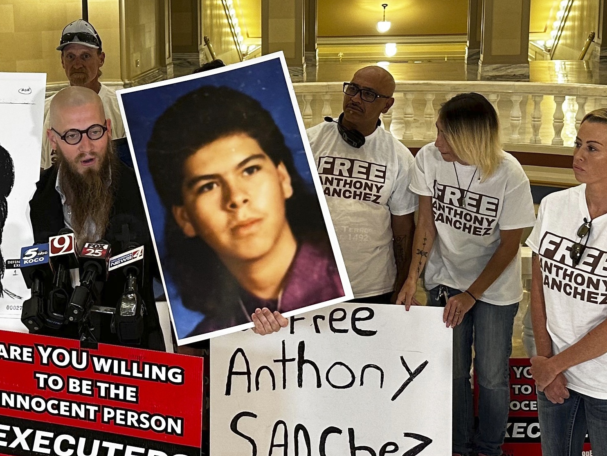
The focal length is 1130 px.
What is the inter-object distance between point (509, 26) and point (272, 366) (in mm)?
19242

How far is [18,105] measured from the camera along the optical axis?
4516mm

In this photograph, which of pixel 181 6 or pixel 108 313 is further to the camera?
pixel 181 6

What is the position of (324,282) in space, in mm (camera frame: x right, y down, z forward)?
(79, 214, 4447)

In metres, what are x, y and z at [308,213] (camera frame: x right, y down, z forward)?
(0.01, -0.05, 4.46)

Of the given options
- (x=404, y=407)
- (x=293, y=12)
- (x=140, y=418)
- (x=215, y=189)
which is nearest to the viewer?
(x=140, y=418)

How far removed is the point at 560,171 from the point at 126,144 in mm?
12131

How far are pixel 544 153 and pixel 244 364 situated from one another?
10.9 m

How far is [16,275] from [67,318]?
3.40 ft

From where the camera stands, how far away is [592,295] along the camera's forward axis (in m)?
4.28

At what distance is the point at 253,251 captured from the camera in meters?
4.41

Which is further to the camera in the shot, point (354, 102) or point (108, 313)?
point (354, 102)

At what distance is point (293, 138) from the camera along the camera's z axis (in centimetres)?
443

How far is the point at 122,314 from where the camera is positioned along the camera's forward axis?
12.3 ft

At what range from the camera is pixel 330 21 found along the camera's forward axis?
3235 cm

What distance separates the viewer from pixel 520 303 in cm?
927

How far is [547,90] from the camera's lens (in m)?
16.4

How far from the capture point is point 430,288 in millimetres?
5882

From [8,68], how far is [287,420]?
15.0 m

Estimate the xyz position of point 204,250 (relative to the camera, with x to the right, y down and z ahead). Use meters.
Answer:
(-0.38, 0.09, 4.35)

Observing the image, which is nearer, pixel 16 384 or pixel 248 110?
pixel 16 384

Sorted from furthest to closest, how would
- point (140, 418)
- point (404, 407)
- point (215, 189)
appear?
point (404, 407) → point (215, 189) → point (140, 418)

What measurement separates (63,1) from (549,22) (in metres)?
14.7
